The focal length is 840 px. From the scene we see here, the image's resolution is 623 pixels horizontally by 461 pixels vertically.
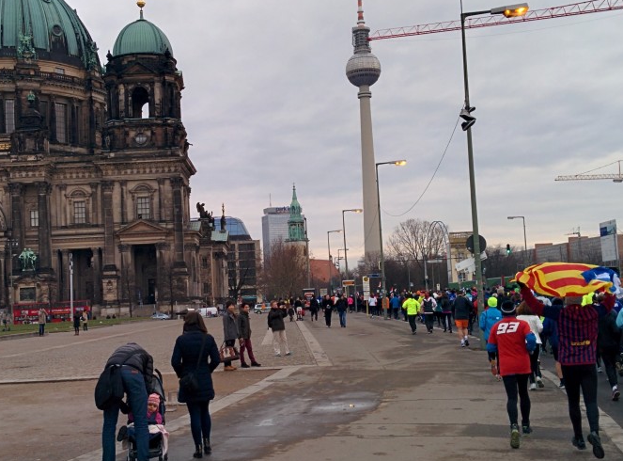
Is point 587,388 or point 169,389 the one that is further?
point 169,389

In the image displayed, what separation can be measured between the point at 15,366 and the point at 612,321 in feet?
56.9

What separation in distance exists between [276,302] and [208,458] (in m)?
18.3

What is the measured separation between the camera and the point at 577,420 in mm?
9072

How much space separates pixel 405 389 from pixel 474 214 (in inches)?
421

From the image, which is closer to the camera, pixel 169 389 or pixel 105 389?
pixel 105 389

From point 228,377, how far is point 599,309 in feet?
28.4

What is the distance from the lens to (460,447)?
939 cm

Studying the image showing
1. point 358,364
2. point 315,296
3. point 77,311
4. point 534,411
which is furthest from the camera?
point 315,296

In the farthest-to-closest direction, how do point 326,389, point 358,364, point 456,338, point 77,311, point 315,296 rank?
point 315,296 > point 77,311 > point 456,338 > point 358,364 > point 326,389

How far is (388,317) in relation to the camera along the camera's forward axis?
58.0 metres

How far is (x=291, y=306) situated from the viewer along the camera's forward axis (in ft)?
210

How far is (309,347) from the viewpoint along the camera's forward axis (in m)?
28.1

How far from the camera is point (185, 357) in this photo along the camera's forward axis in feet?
30.5

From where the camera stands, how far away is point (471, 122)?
2486 centimetres

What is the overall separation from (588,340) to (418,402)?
4.84 m

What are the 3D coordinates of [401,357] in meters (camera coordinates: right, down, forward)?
(2.43, 3.42, 22.83)

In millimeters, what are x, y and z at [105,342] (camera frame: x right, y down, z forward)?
(-8767, 4788, 35467)

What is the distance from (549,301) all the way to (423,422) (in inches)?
418

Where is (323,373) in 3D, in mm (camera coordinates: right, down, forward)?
(275, 3250, 19197)

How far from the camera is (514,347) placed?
9.71 meters

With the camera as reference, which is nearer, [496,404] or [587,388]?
[587,388]

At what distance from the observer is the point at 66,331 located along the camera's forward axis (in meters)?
54.2
